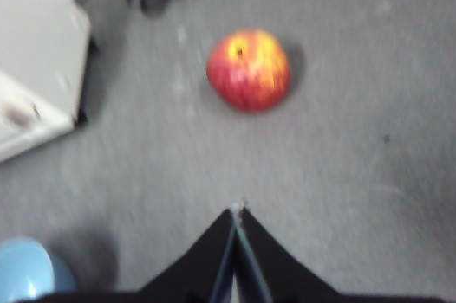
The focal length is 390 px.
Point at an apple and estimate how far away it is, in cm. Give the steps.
Pixel: (249, 70)
Edges: (230, 34), (268, 109)
Size in pixels = sqrt((268 - 230)**2 + (109 - 34)**2) = 84 px
Real size ~ 8.0 cm
Distance from the camera = focal length * real size / size in pixels = 390 * 8.0 / 84 = 37.1 cm
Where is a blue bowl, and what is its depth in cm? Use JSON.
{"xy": [19, 271], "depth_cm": 37.6}
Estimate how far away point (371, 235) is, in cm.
28.5
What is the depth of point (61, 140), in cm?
49.5
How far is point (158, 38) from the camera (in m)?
0.52
